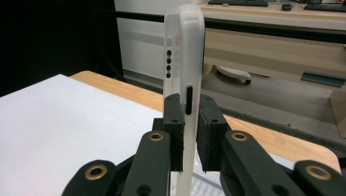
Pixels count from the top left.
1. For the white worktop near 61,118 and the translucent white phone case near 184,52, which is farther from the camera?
white worktop
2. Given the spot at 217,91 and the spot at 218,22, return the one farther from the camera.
spot at 217,91
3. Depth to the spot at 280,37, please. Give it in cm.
109
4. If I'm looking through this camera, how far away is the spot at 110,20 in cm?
137
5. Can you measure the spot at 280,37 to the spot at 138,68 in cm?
127
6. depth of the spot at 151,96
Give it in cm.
54
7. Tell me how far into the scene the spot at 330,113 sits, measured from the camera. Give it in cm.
141
